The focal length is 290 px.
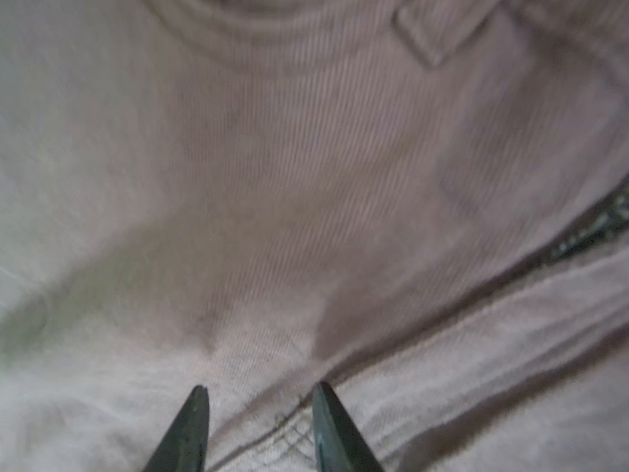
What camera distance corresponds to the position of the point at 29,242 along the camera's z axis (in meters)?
0.108

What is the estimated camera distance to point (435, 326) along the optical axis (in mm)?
103

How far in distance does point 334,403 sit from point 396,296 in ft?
0.125

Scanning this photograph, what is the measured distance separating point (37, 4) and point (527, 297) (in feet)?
0.600

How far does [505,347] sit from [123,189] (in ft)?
0.463

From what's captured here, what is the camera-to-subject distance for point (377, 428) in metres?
0.122

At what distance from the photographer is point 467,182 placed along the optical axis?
0.091 m

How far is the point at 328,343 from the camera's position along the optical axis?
113mm

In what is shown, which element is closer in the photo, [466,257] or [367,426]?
[466,257]

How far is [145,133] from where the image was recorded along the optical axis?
97 mm

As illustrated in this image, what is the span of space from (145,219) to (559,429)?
0.509ft

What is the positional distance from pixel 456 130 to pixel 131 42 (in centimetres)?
10.6

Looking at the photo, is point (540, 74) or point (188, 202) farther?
point (188, 202)

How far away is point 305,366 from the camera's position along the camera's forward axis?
0.385 ft

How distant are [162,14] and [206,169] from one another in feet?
0.156

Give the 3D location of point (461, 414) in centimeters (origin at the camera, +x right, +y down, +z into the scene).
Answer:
(5.0, 5.9, 11.4)

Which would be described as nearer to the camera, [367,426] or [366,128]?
[366,128]

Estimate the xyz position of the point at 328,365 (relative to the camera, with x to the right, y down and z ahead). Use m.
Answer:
(0.004, 0.047, 0.115)

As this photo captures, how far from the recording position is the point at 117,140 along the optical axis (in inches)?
3.86

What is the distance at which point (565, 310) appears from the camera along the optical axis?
0.095 m

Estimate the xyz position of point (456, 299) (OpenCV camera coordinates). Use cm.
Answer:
(4.2, 1.9, 10.0)
